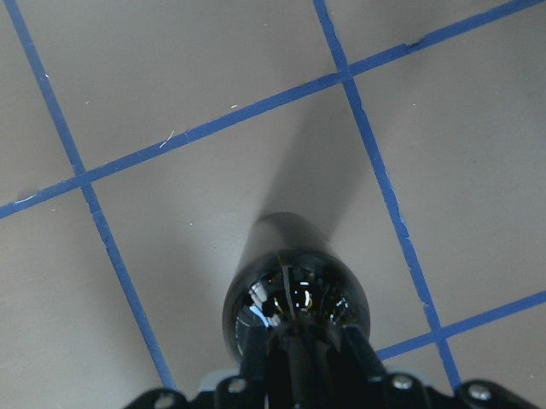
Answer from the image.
[request] The spot at [107, 159] — depth, in mm? Roughly is fine. Leave out the unit.
[reply] 339
[request] Find the depth of the spot at [188, 158]. Report lengths in mm. Roughly is fine. Leave out the unit.
[reply] 337
[request] Distance from the spot at [149, 297] to the spot at [247, 38], in mm? Roughly is fine. Leave out the unit.
[reply] 239
